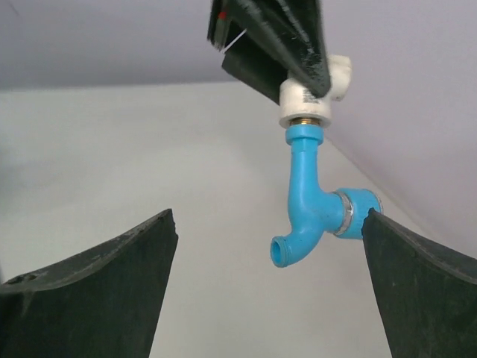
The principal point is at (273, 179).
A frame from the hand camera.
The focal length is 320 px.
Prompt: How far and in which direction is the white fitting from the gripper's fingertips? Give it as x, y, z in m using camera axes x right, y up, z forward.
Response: 0.020, 0.066, 0.067

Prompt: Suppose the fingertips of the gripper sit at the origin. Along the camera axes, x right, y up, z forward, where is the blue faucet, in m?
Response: 0.036, -0.005, 0.064

